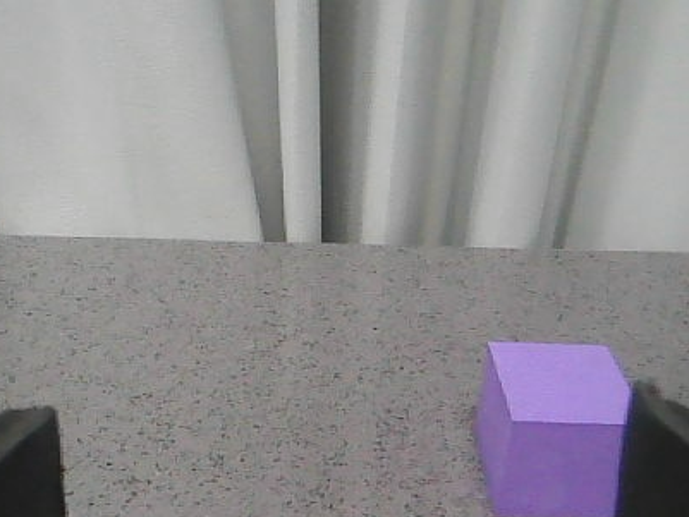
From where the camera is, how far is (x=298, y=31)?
55.5cm

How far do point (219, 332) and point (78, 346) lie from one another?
84mm

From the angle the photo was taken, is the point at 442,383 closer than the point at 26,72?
Yes

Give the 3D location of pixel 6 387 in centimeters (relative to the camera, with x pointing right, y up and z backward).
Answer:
(-18.8, -7.2, -46.9)

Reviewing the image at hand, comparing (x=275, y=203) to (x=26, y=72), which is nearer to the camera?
(x=26, y=72)

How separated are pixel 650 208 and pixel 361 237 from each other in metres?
0.218

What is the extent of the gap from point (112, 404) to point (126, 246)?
0.584 ft

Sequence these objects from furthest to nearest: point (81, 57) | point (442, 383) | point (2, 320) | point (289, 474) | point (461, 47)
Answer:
point (461, 47)
point (81, 57)
point (2, 320)
point (442, 383)
point (289, 474)

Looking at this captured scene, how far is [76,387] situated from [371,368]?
16.9 centimetres

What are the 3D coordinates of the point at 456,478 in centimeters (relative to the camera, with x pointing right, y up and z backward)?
(5.6, -11.0, -42.3)

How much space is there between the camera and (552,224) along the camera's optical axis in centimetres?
66.5

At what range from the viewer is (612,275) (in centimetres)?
60.9

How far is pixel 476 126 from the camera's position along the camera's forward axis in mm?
623

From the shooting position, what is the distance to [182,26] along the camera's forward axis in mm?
553

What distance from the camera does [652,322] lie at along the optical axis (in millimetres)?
558

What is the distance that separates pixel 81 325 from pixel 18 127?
0.163 metres

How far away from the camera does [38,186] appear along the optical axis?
2.000 ft

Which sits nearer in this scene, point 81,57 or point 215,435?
point 215,435

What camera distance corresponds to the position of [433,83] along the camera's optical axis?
60.9 centimetres

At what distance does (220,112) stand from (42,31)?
12.7 cm

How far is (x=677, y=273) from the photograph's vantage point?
616 mm

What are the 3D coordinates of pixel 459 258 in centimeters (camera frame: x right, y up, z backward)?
(8.5, 0.0, -61.9)

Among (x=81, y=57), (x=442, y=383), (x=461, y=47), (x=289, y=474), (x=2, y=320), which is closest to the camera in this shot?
(x=289, y=474)
